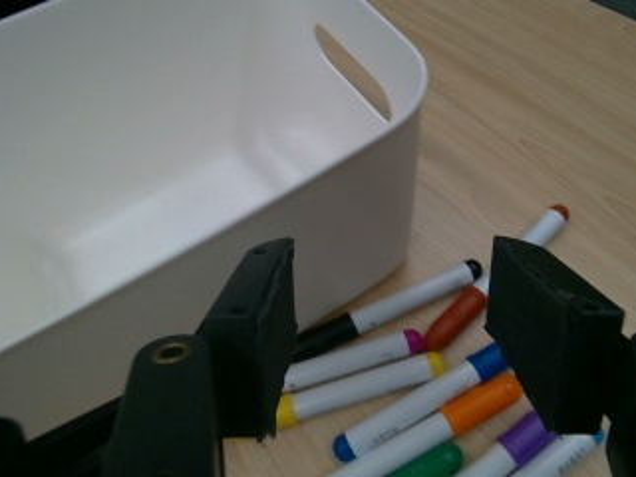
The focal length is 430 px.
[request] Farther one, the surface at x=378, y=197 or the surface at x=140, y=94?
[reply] surface at x=140, y=94
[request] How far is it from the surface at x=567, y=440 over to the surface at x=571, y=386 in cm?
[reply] 18.6
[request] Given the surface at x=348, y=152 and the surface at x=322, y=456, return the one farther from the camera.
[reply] surface at x=322, y=456
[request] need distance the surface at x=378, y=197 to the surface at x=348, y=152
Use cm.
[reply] 4.0
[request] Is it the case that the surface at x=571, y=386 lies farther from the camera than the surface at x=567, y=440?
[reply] no
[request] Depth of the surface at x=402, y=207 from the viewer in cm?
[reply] 20.3
